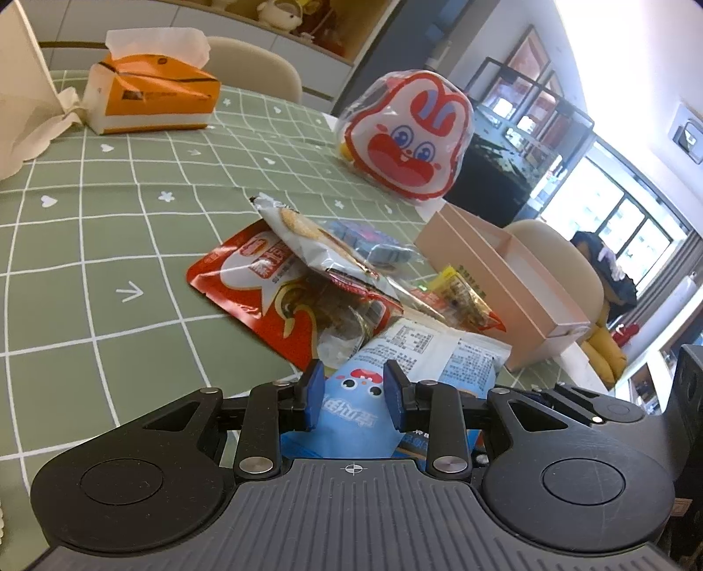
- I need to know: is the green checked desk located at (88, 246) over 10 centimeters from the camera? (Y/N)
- Y
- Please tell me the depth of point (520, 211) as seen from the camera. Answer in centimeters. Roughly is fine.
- 189 centimeters
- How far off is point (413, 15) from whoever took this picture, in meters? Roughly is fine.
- 2.18 meters
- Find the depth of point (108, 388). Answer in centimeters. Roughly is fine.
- 11 centimeters
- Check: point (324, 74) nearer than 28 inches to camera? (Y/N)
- N
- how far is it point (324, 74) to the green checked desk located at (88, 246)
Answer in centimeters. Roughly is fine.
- 142 centimeters
